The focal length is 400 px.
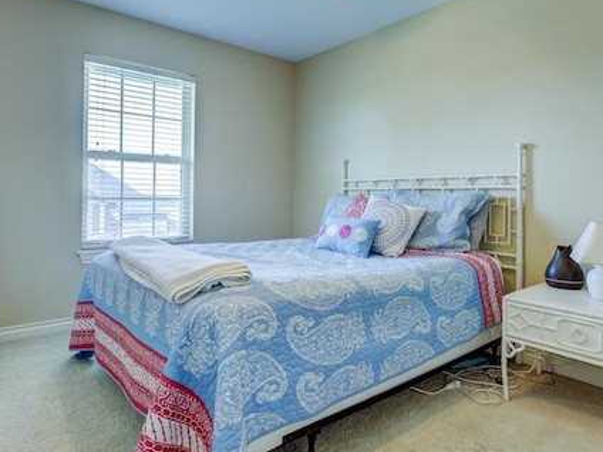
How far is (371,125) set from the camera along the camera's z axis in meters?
3.63

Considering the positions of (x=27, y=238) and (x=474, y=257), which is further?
(x=27, y=238)

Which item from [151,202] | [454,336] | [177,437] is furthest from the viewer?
[151,202]

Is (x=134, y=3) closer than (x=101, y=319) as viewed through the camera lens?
No

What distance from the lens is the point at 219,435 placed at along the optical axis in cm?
126

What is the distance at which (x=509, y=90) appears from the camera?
2.71m

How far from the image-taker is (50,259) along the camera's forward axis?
10.1 feet

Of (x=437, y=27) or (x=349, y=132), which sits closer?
(x=437, y=27)

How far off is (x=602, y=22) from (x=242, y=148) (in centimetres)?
301

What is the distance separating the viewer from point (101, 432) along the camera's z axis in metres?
1.86

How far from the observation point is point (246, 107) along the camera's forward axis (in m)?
4.08

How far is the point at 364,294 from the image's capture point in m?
1.76

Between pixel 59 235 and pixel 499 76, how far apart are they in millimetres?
3489

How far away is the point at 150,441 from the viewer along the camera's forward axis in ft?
4.46

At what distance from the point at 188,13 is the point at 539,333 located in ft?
11.0

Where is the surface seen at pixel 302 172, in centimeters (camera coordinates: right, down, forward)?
(0, -60, 441)

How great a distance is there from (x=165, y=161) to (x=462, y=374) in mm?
2913

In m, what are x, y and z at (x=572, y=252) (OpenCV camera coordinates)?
(1.52, 0.14, 2.28)

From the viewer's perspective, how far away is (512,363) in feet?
9.02

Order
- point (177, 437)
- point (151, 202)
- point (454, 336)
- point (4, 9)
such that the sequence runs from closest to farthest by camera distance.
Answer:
1. point (177, 437)
2. point (454, 336)
3. point (4, 9)
4. point (151, 202)

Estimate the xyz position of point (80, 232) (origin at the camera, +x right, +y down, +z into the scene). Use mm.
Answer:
(-1778, 44, 3189)

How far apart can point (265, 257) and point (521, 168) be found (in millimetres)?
1799

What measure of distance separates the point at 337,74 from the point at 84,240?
278 centimetres
